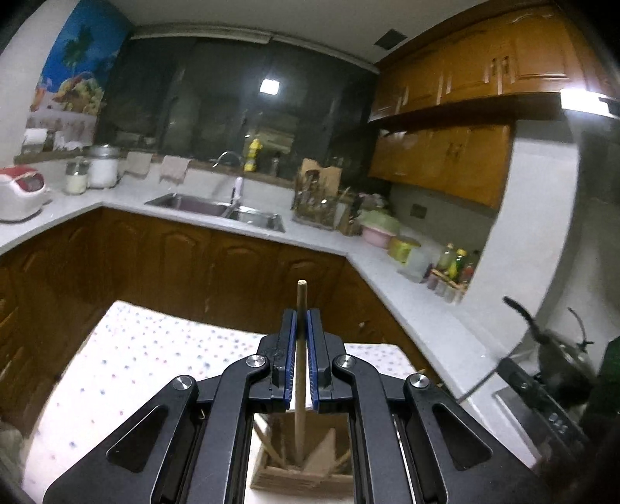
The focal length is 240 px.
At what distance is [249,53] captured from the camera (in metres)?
1.40

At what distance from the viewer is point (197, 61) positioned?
1.34m

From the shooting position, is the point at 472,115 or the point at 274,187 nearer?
the point at 472,115

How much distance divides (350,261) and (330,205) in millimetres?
497

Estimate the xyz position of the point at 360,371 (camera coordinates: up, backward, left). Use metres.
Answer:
(-0.039, -0.072, -0.021)

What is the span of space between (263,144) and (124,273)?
132.6 centimetres

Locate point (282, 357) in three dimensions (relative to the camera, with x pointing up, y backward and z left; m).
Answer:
(-0.037, -0.082, 0.006)

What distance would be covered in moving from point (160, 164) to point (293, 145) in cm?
102.2

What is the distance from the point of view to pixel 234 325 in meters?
1.36

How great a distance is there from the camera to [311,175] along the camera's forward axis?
148.0 centimetres

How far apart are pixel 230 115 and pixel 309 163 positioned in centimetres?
74.8

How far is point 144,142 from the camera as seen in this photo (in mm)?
1503

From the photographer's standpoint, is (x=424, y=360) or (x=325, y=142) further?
(x=325, y=142)

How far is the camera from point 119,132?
1.41 meters

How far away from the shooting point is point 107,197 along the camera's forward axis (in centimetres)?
105.2

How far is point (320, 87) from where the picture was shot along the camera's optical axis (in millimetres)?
1585

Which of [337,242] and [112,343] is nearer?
[112,343]
